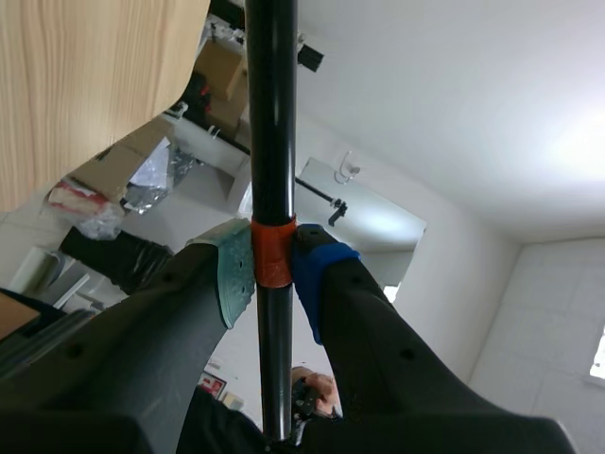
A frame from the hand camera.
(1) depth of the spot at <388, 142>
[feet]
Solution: Roughly 7.2 ft.
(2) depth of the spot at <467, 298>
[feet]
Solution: Roughly 8.2 ft.
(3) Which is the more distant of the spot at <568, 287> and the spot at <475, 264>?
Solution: The spot at <475, 264>.
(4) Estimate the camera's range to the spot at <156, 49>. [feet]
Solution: Roughly 1.1 ft.
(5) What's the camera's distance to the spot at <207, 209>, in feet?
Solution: Roughly 7.4 ft.
